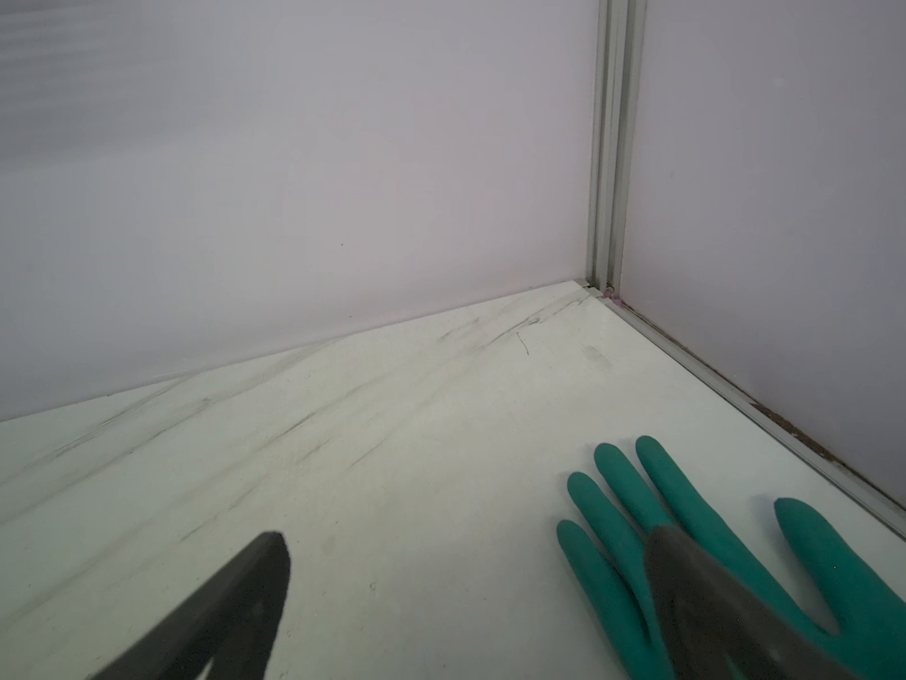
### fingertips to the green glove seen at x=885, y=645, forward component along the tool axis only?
1.7 cm

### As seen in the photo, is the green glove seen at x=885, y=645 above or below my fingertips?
below

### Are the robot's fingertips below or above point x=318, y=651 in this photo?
above

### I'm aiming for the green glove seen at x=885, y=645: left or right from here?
right

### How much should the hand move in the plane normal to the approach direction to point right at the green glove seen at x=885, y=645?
right by 15.8 cm, down by 7.4 cm

